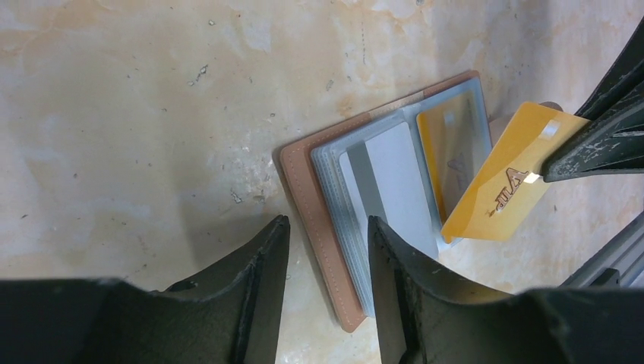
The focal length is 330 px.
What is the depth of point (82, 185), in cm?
11.1
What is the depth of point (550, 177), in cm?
17.6
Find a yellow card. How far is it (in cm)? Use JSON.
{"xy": [506, 189], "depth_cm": 18.1}
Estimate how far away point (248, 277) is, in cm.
8.1
